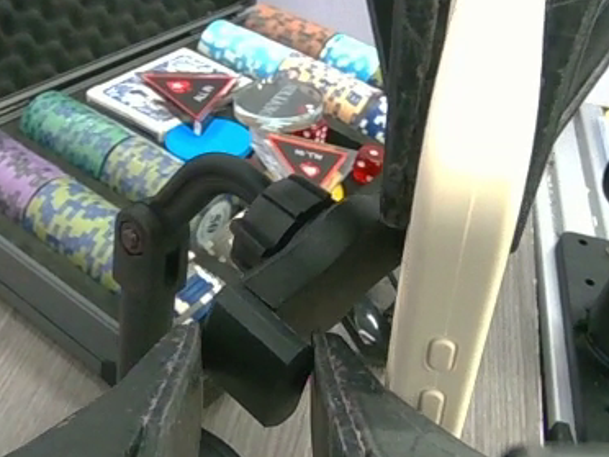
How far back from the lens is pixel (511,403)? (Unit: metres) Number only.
0.38
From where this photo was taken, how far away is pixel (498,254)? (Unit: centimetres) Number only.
9
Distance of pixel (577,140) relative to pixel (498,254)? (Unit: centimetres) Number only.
56
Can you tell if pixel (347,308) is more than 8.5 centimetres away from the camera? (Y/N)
Y
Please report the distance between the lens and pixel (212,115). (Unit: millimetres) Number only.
431
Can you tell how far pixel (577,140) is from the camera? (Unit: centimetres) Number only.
60
